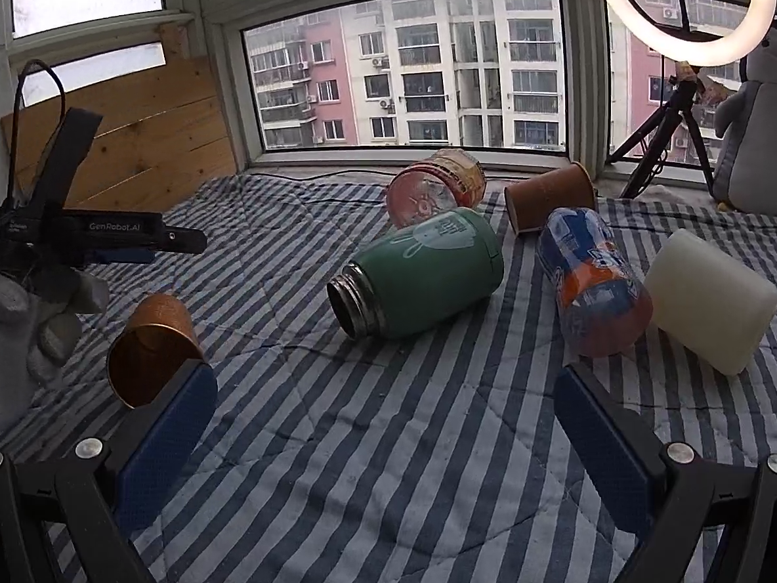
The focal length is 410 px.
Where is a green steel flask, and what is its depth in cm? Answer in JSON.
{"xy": [419, 275], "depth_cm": 27.2}
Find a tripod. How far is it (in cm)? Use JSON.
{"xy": [667, 115], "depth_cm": 40.1}
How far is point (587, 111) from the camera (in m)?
0.51
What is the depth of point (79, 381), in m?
0.27
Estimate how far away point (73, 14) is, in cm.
48.5
